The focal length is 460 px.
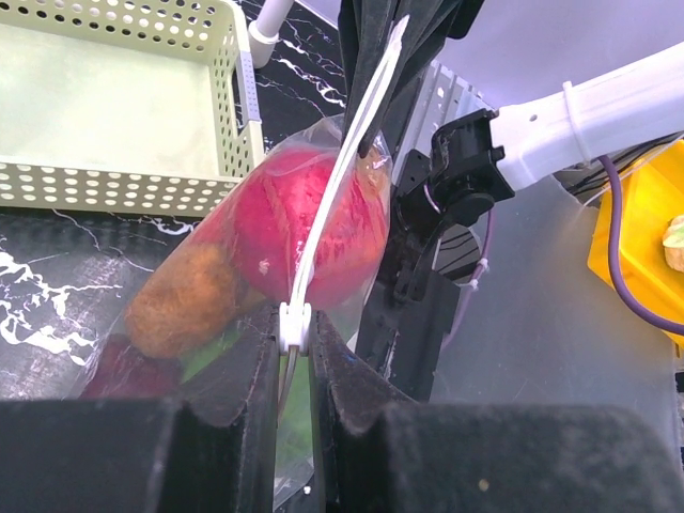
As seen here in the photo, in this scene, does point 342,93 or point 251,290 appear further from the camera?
point 342,93

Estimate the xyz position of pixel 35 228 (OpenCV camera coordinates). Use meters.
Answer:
(-0.249, -0.023, 0.353)

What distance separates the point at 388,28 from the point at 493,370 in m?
0.44

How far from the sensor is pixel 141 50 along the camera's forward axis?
0.46 meters

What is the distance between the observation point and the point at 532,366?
0.56m

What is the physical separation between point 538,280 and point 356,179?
19.98 inches

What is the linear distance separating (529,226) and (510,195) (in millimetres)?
240

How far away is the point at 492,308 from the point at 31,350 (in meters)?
0.48

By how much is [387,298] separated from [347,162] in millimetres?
351

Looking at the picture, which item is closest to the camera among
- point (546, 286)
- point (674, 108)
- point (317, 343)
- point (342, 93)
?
point (317, 343)

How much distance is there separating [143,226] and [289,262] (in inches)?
10.82

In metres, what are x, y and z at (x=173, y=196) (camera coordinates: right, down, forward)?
(-0.141, -0.051, 0.376)

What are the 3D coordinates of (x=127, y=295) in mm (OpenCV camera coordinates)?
(-178, 32, 368)

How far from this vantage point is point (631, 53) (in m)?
0.62

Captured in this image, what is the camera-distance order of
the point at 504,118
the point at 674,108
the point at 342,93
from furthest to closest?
the point at 342,93 > the point at 504,118 > the point at 674,108

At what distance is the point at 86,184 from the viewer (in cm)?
33.2

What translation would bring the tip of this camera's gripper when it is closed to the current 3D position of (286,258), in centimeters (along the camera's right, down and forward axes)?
(-0.5, -1.9, 2.7)

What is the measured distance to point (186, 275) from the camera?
214 millimetres

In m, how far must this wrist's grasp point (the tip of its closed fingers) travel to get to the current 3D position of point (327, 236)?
0.04

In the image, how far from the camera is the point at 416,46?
17.9 centimetres

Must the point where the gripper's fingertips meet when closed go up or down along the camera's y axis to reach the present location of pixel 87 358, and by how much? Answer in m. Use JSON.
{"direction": "down", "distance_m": 0.059}

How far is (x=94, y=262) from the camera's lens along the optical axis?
366 mm

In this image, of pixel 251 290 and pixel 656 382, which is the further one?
pixel 656 382

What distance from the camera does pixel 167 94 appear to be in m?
0.46

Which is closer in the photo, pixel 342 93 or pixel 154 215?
pixel 154 215

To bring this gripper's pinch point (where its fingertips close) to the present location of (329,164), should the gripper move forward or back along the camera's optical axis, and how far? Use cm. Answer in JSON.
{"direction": "forward", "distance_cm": 4.4}

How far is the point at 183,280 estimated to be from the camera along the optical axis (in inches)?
8.44
